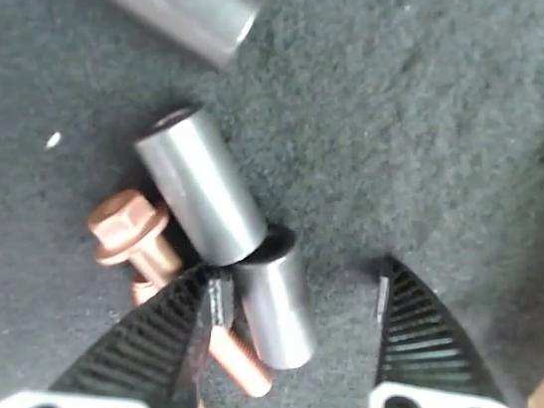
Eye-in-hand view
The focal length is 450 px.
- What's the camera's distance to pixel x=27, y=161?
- In this image, the depth of pixel x=27, y=161 is roughly 12 cm.
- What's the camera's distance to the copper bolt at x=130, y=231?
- In this image, the depth of the copper bolt at x=130, y=231 is roughly 11 cm.
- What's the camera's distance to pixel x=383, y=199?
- In this image, the depth of pixel x=383, y=199 is roughly 12 cm.
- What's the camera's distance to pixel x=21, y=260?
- In this image, the depth of pixel x=21, y=260 is roughly 13 cm.
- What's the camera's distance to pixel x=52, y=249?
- In this image, the depth of pixel x=52, y=249 is roughly 13 cm.
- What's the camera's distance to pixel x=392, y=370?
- In this image, the depth of pixel x=392, y=370 is roughly 9 cm.
